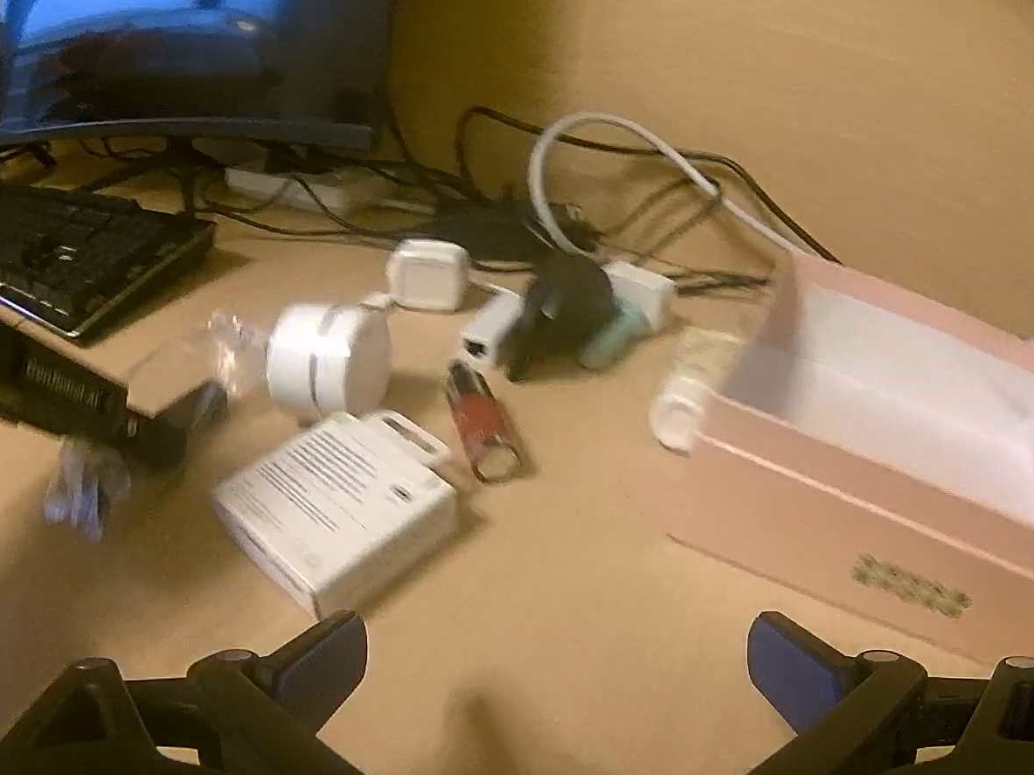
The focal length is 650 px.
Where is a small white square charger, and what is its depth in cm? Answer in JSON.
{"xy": [427, 274], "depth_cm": 37.5}
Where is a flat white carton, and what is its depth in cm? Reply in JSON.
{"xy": [336, 512], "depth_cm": 22.1}
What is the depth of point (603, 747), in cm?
18.9
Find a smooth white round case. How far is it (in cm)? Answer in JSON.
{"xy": [328, 357], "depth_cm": 26.1}
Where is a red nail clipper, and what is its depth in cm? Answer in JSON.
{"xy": [482, 424], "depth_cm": 28.1}
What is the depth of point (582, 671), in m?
0.210
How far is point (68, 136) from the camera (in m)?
0.516
